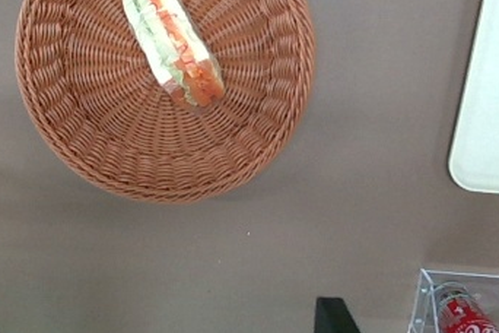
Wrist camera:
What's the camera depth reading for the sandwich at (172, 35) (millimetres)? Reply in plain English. The camera is 502 mm from the sandwich at (172, 35).
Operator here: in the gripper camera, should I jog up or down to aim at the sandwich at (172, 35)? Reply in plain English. Needs to go up.
